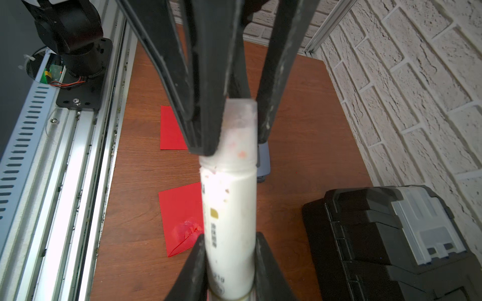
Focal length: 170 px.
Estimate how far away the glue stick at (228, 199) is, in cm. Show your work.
True size ≈ 2.2 cm
Edges: (202, 199), (256, 199)
Size in pixels = 256 − 202 = 54 px
Distance from the camera = focal length × true size ÷ size in pixels = 170 × 2.2 ÷ 54 = 6.9 cm
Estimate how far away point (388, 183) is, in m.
0.504
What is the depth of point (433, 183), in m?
0.420
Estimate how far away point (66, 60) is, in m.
0.339
